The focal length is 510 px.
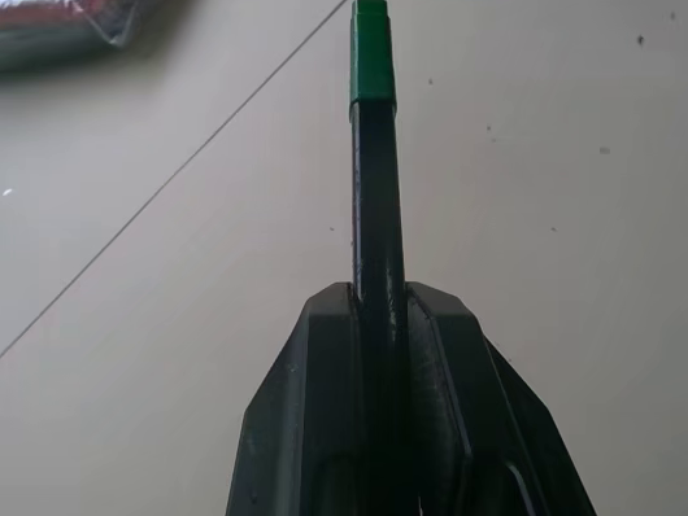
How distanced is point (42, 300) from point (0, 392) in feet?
0.15

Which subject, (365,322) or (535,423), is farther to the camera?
(365,322)

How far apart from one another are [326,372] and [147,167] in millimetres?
238

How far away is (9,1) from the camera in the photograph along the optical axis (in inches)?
12.67

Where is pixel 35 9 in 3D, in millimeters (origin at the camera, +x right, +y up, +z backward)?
(-197, 159, -318)

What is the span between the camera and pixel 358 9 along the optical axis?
0.381ft

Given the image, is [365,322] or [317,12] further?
[317,12]

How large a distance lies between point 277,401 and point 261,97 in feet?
0.79

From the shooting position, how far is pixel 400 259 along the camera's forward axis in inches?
3.60

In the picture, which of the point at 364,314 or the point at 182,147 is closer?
the point at 364,314

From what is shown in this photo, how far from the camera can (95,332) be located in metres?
0.22

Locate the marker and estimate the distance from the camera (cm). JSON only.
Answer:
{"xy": [377, 208], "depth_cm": 9.6}

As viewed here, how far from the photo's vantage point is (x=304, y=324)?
0.08 m

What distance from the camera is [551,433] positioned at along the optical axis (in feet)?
0.21

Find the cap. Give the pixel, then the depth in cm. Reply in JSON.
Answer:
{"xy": [371, 56], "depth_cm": 10.9}

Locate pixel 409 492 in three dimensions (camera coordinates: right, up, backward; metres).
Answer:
(0.009, -0.033, -0.073)

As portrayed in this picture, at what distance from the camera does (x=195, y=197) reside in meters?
0.25

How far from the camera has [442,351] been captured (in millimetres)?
69
